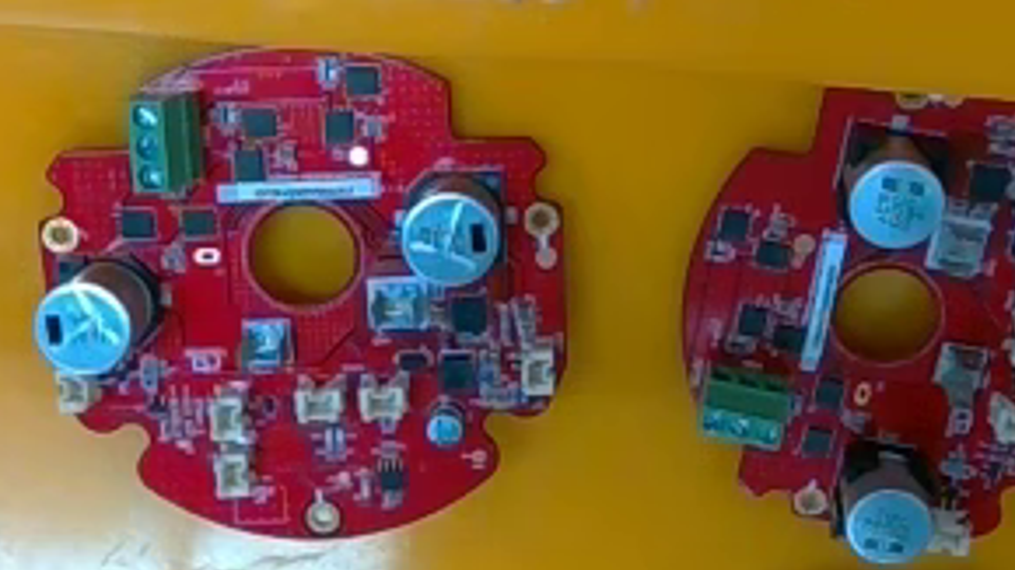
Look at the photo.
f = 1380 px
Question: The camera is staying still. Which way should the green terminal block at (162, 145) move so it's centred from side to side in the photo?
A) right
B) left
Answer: A) right

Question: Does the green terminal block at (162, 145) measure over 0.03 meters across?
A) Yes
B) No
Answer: B) No

